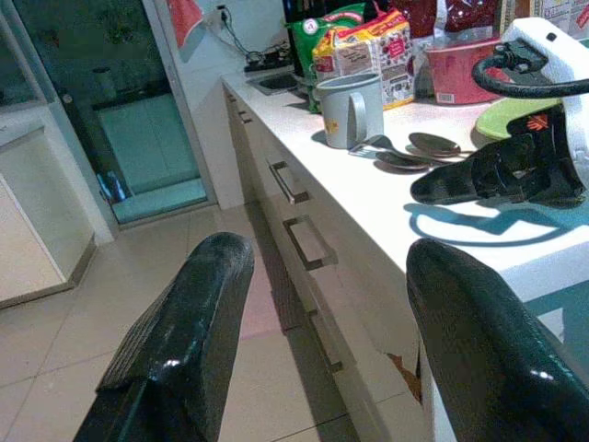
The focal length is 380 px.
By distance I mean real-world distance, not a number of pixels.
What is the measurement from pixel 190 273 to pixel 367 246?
244 mm

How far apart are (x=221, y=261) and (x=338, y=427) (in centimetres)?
97.2

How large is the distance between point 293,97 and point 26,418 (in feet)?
3.948

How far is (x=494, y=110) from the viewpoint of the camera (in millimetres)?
464

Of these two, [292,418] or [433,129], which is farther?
[292,418]

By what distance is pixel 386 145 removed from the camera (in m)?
0.434

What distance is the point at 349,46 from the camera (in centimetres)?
56.7

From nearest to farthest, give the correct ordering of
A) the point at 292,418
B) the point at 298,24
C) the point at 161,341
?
1. the point at 161,341
2. the point at 298,24
3. the point at 292,418

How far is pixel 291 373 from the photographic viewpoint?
107.4cm

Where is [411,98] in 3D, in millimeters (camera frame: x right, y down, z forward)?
(191, -211, 624)

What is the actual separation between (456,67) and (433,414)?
1.500 feet

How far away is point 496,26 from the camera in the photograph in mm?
586

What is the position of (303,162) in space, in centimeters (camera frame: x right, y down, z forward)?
(0.7, -7.9, 48.2)

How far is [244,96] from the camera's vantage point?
3.504 feet

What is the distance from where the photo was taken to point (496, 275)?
3.00 inches

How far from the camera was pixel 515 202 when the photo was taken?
25.4 centimetres

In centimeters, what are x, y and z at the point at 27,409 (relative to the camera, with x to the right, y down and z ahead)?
(-82.3, 56.1, 113.8)

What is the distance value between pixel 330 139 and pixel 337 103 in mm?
53

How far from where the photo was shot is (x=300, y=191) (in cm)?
54.9

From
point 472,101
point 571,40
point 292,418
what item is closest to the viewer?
point 571,40

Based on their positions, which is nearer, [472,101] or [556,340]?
[556,340]

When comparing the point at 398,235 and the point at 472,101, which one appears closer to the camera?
the point at 398,235

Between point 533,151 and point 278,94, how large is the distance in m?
0.811
